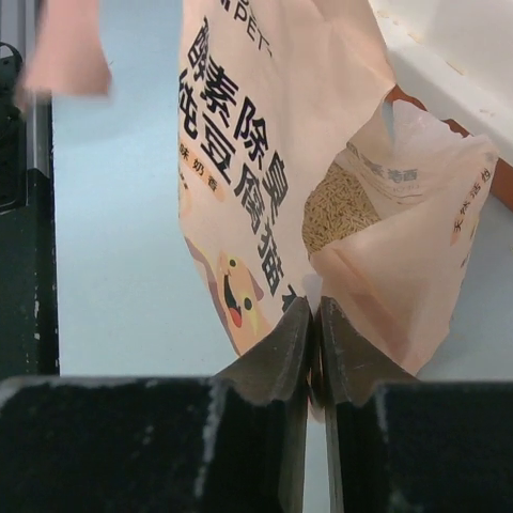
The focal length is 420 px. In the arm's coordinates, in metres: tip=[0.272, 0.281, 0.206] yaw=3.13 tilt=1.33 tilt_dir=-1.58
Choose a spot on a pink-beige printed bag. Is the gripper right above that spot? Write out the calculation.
Pink-beige printed bag: pixel (285, 80)
Where the gripper would land: (325, 386)
Error right in the image ≈ -0.009 m
Error up in the image ≈ 0.071 m
Image right, in the arm's axes = (cos(yaw), sin(yaw)) = (cos(3.13), sin(3.13)) = (-1.000, 0.012)
Image up, in the arm's axes = (-sin(yaw), cos(yaw)) = (-0.012, -1.000)
Move = error right × image right + error up × image up = -0.009 × (-1.000, 0.012) + 0.071 × (-0.012, -1.000) = (0.008, -0.071) m
New position = tip + move = (0.272, 0.281) + (0.008, -0.071) = (0.280, 0.210) m
Distance to move = √(0.008² + (-0.071)²) = 0.071 m
Lined up (within 0.02 m)? 0.071 ≥ 0.02, so no
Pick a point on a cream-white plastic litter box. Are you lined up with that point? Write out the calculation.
Cream-white plastic litter box: pixel (509, 68)
Where the gripper would land: (325, 386)
Error right in the image ≈ 0.118 m
Error up in the image ≈ 0.166 m
Image right, in the arm's axes = (cos(yaw), sin(yaw)) = (cos(3.13), sin(3.13)) = (-1.000, 0.012)
Image up, in the arm's axes = (-sin(yaw), cos(yaw)) = (-0.012, -1.000)
Move = error right × image right + error up × image up = 0.118 × (-1.000, 0.012) + 0.166 × (-0.012, -1.000) = (-0.120, -0.165) m
New position = tip + move = (0.272, 0.281) + (-0.120, -0.165) = (0.152, 0.116) m
Distance to move = √((-0.120)² + (-0.165)²) = 0.204 m
Lined up (within 0.02 m)? 0.204 ≥ 0.02, so no
